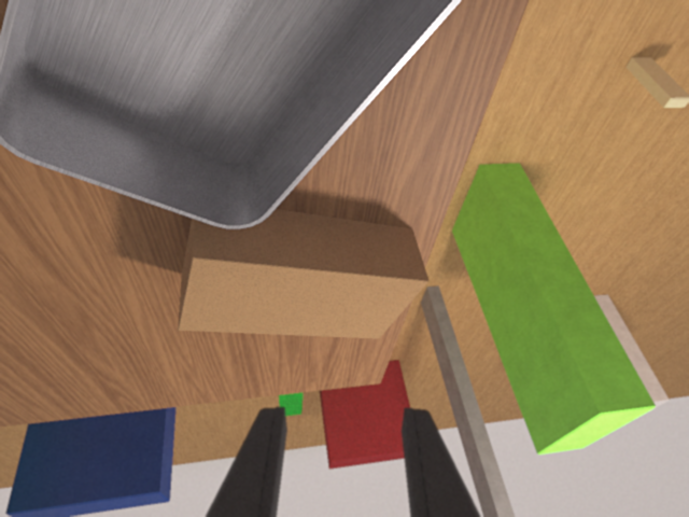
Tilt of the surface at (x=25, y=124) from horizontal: 90 degrees
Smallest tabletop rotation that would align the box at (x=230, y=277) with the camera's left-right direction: 21 degrees
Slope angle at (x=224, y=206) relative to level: 90 degrees
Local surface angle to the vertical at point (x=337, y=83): 0 degrees
